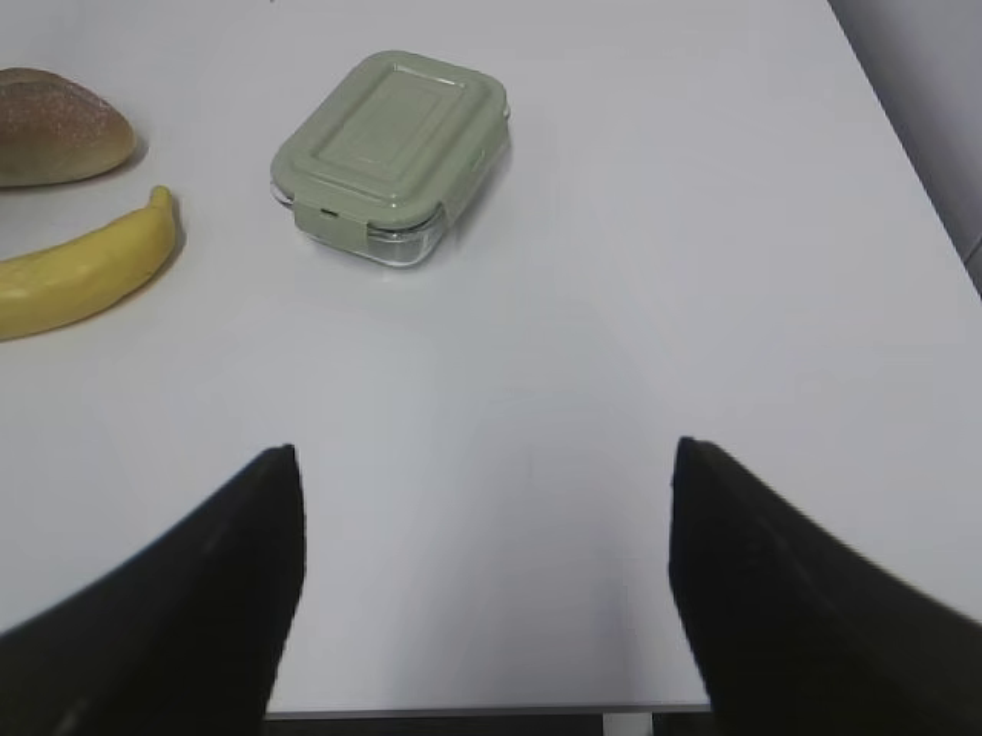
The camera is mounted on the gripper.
Query: Scanning the image from left to right, would you reach the banana after or before the gripper?
Result: Before
Query: To move the banana toward the frame edge it is already nearest, should the wrist yaw right or left?
Result: Right
